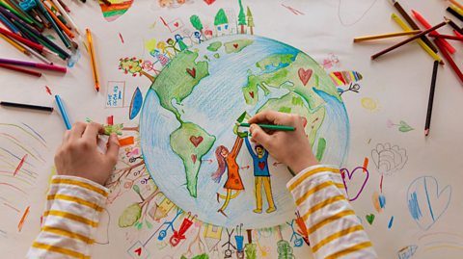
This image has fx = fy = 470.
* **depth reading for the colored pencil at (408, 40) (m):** 0.994
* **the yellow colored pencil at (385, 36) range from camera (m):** 0.998
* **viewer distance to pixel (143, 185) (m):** 0.876
